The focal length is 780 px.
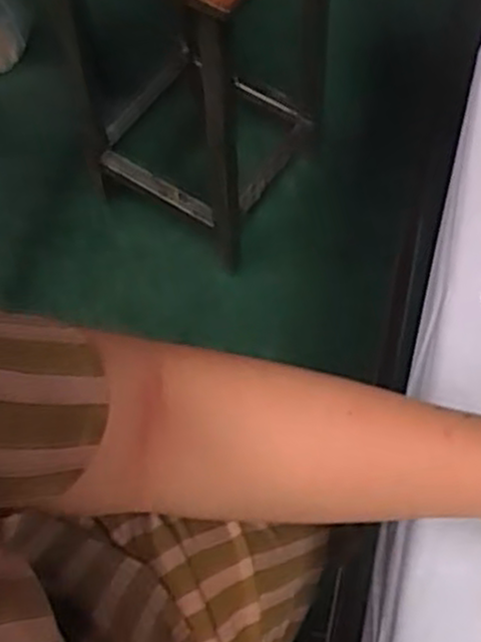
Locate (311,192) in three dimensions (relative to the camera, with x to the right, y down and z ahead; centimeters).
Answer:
(12.7, -23.3, 138.1)

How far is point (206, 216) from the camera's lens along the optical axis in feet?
4.16

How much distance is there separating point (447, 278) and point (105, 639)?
0.30 m

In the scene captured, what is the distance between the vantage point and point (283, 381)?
0.38 meters

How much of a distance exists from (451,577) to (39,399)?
0.27 meters

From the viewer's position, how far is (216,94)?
1408mm

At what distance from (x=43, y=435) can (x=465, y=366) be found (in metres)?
0.30

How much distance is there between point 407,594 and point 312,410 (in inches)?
5.69

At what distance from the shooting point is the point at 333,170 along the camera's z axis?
52.85 inches

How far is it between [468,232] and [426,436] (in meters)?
0.21

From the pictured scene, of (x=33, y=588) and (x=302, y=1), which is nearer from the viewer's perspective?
(x=33, y=588)

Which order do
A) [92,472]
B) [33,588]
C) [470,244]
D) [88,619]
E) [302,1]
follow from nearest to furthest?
[33,588], [92,472], [88,619], [470,244], [302,1]

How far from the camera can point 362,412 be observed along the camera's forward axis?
0.37 metres

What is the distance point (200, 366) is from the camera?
37.7cm

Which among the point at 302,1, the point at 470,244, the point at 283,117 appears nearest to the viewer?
the point at 470,244

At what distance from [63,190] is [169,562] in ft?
3.54

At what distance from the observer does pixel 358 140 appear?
1.29 m

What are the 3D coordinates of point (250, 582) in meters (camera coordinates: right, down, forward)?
(0.008, 0.185, 0.578)

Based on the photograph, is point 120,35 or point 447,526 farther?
point 120,35

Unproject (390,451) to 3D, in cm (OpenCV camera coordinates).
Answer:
(7.0, 6.0, 36.6)

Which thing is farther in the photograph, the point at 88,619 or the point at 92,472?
the point at 88,619

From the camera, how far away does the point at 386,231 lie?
1354mm

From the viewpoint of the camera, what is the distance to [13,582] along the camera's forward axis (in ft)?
1.03
